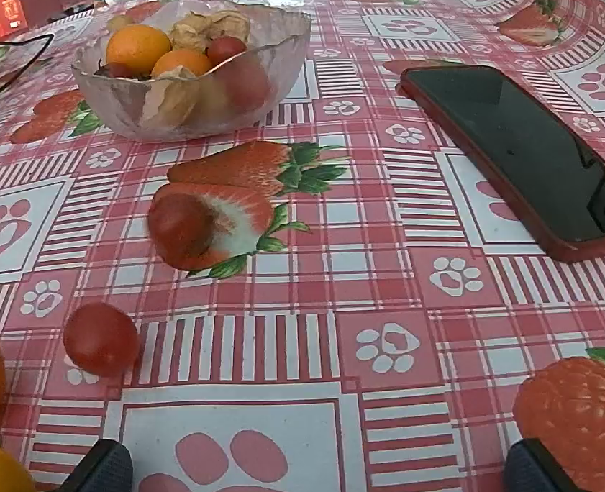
[request] Tell me the distance from the camera to the point at (215, 422). Tell me briefly.
[reply] Approximately 4.5 in.
[request] whether the point at (175, 270) is farther from the viewer than the point at (299, 175)
(Y/N)
[reply] N.
[request] farther from camera: the point at (380, 336) than the point at (305, 488)? (Y/N)
[reply] Y.
[request] How long would a straight line from the point at (215, 422) to the point at (175, 270) be? Tell me briefly.
[reply] I get 2.4 in.
[request] Tell me if the point at (300, 480) is beyond 2 in from the camera. (Y/N)
[reply] Y.
